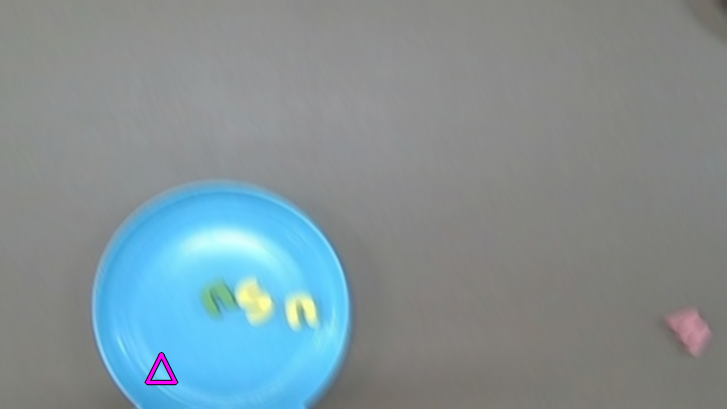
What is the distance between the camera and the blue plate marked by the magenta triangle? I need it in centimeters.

55.9 cm

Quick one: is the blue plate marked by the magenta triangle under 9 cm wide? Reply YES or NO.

NO

